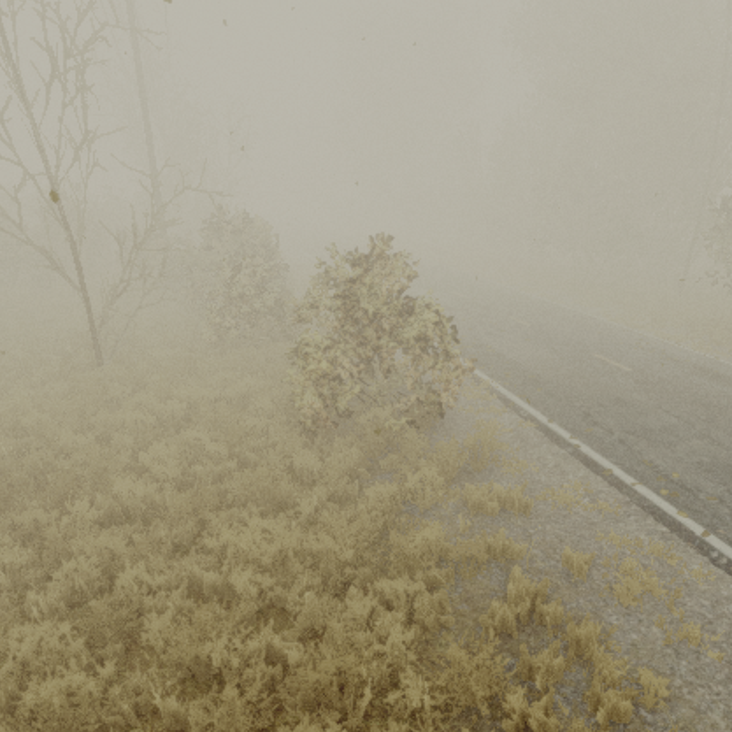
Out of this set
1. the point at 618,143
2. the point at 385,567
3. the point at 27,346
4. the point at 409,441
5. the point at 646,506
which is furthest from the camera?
the point at 618,143

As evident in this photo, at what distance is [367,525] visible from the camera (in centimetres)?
674

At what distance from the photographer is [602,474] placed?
845 cm

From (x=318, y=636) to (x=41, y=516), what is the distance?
3.82m

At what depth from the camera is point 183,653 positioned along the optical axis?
4.88m

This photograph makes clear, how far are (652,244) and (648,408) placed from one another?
73.7 feet

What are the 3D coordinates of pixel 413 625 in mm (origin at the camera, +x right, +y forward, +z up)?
(476, 5263, -2577)

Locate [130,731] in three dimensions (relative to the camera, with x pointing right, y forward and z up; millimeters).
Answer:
(-1972, 4562, -3084)

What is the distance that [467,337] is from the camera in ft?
53.9

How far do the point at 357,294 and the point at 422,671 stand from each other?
6202 millimetres

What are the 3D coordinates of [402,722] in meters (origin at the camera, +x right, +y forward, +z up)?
(0.32, 4.56, -3.12)

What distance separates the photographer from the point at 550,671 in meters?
4.67

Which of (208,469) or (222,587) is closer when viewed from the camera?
(222,587)

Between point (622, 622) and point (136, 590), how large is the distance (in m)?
5.02

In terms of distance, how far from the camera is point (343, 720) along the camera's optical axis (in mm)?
4594

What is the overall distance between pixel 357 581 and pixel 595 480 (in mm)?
4327

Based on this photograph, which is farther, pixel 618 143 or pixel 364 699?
pixel 618 143

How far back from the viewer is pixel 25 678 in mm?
4756

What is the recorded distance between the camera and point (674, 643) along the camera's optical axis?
512cm

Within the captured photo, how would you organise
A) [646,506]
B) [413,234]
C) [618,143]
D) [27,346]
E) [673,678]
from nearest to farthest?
[673,678] → [646,506] → [27,346] → [618,143] → [413,234]

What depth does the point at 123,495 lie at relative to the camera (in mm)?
7606

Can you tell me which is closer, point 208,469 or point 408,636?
point 408,636

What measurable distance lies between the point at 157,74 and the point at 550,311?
88.9ft
